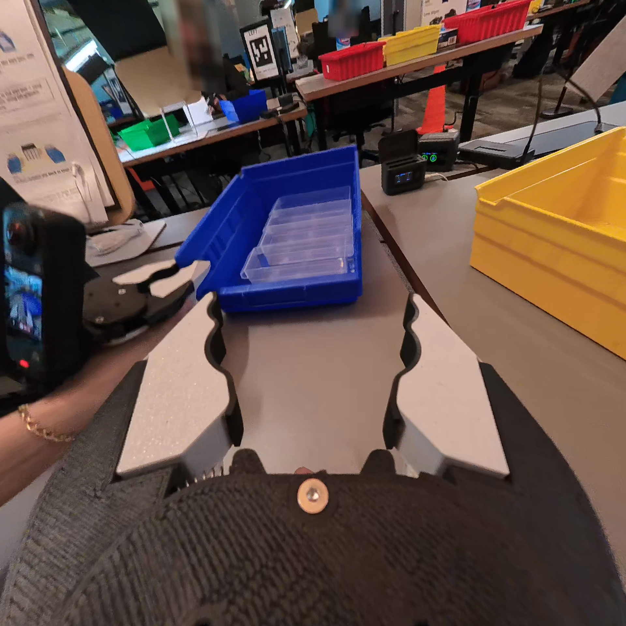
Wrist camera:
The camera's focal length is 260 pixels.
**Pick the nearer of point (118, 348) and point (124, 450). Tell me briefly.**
Point (124, 450) sits closer.

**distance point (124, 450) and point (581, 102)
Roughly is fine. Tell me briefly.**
Estimated: 408 centimeters.

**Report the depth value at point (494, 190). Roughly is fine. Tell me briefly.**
29 centimeters or so.

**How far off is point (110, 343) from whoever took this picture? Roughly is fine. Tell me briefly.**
Somewhere near 23 centimeters.

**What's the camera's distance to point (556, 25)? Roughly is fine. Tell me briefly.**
Approximately 317 centimeters.

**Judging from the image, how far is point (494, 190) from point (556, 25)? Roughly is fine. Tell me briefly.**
519 centimeters

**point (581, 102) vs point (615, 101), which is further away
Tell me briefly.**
Point (581, 102) sits farther back.

